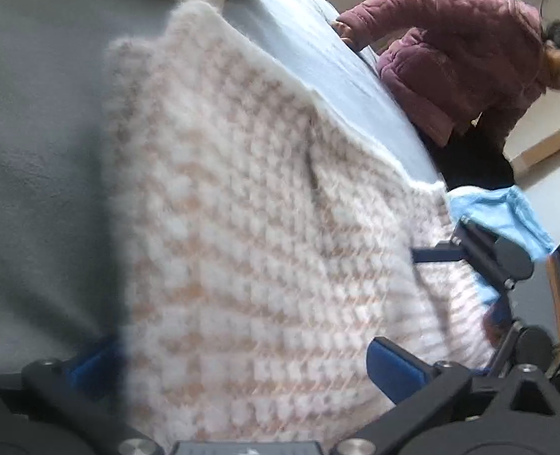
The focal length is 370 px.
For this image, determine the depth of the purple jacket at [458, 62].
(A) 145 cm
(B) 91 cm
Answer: (B) 91 cm
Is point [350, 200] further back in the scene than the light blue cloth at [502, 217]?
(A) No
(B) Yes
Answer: (A) No
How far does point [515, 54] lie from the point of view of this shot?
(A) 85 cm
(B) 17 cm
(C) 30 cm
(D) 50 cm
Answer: (A) 85 cm
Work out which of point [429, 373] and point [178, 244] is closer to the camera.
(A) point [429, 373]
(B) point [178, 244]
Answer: (A) point [429, 373]
